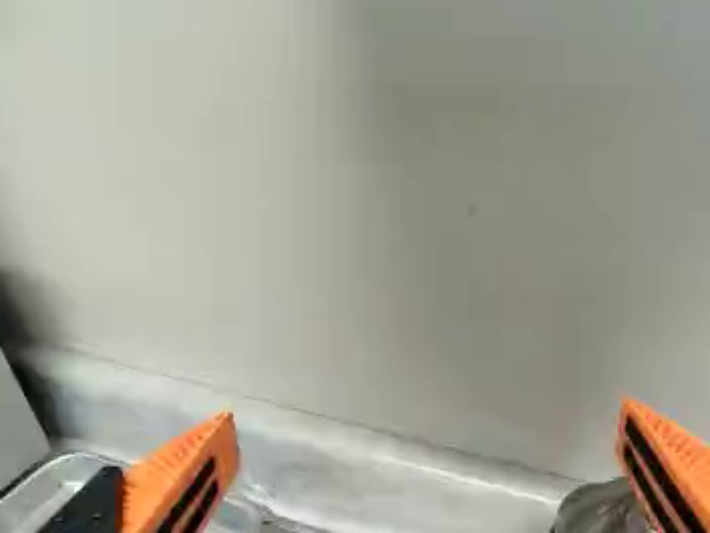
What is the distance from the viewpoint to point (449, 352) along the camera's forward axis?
13.34 inches

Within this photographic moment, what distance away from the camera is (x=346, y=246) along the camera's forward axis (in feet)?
1.108

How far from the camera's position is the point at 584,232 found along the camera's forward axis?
10.49 inches

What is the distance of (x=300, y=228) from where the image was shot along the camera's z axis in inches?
13.69

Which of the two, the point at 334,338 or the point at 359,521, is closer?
the point at 334,338

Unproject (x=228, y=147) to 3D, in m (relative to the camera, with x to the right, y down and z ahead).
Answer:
(-0.082, -0.078, 0.345)

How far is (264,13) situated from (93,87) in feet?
0.491

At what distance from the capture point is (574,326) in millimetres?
291

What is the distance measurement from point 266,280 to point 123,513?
0.262 meters

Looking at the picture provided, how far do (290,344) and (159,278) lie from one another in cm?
12.4

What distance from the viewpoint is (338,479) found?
0.406 meters

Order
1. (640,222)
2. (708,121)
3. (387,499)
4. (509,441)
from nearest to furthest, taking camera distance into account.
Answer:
(708,121) < (640,222) < (509,441) < (387,499)

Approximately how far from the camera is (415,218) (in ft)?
1.010

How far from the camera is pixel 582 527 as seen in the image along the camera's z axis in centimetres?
21.2

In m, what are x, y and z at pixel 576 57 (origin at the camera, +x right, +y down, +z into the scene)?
(0.110, -0.104, 0.236)

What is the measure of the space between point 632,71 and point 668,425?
0.572 feet

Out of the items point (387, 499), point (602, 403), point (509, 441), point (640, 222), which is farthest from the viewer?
point (387, 499)

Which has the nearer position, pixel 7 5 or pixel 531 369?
pixel 531 369

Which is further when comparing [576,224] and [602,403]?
[602,403]

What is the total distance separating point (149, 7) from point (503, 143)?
9.10 inches

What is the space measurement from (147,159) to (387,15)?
0.677ft

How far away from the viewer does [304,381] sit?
411 millimetres

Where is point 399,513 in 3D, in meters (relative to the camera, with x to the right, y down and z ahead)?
(0.037, 0.211, 0.392)
